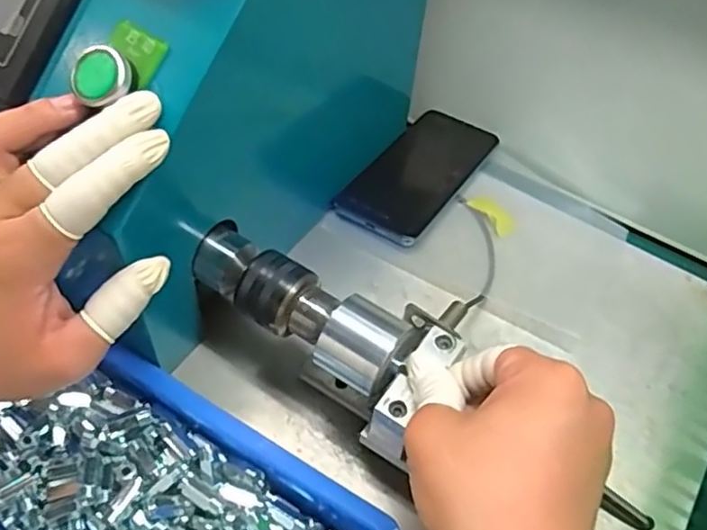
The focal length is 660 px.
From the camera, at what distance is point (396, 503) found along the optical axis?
14.85 inches

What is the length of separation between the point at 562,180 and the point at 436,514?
381mm

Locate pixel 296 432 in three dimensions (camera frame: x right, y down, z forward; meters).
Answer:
(-0.034, 0.101, 0.401)

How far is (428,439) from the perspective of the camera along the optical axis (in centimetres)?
27.2

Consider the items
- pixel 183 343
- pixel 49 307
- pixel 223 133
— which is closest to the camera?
pixel 49 307

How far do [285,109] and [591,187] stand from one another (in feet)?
0.866

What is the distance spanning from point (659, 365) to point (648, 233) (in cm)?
14.6

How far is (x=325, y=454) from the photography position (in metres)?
0.392

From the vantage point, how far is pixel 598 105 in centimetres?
53.1

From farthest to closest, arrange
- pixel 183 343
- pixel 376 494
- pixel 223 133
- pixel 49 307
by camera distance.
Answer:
1. pixel 223 133
2. pixel 183 343
3. pixel 376 494
4. pixel 49 307

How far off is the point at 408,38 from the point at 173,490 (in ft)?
1.183

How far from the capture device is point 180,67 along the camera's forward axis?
0.309 meters

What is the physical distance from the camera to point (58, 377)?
1.016 ft

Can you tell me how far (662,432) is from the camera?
41.5cm

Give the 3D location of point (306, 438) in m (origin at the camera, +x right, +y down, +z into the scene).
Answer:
(-0.028, 0.105, 0.398)

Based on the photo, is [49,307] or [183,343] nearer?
[49,307]

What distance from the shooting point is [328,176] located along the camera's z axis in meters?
0.579

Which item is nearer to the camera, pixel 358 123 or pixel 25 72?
pixel 25 72

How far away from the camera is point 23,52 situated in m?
0.331

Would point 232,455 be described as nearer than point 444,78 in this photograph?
Yes

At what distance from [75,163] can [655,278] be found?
40.3 cm

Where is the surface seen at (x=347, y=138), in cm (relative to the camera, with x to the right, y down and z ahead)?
(-0.5, -10.8, 56.6)

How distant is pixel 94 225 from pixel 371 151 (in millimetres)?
322
